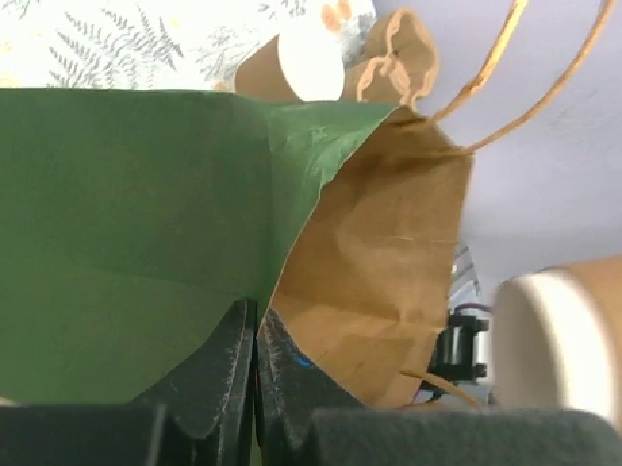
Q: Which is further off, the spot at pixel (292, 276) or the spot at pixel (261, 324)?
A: the spot at pixel (292, 276)
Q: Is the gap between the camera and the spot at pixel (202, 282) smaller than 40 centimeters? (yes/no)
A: yes
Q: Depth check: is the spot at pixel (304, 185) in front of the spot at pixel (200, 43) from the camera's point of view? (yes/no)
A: yes
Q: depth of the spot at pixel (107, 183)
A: 16.1 centimeters
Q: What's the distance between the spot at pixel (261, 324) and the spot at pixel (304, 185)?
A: 3.3 centimeters
